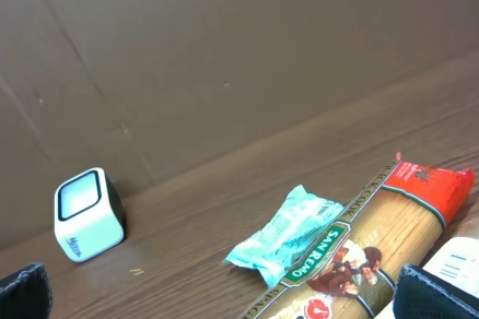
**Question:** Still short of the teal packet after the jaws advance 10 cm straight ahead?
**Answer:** Yes

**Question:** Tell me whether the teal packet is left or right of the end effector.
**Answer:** Right

